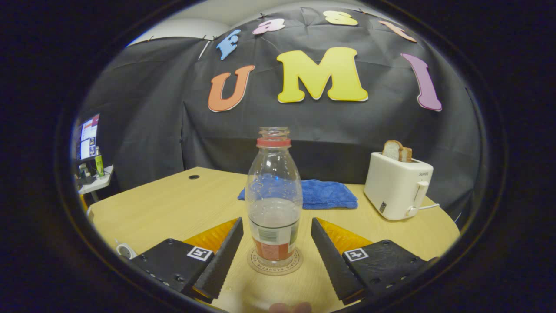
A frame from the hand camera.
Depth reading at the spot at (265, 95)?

591 millimetres

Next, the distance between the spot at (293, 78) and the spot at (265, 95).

162 millimetres

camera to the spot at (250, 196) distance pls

132 millimetres

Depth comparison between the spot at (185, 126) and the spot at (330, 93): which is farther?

the spot at (185, 126)

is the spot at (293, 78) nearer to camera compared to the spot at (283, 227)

nope

